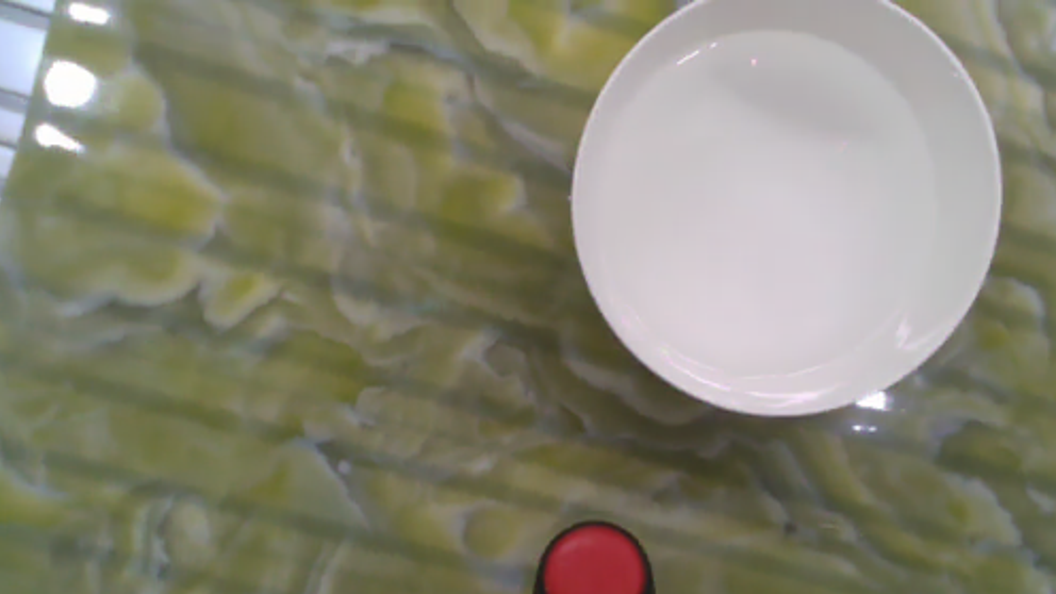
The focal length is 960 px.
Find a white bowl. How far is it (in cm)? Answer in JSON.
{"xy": [786, 184], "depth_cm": 46.4}
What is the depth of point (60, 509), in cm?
46.7
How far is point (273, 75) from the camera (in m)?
0.458
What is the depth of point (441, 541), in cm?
48.5
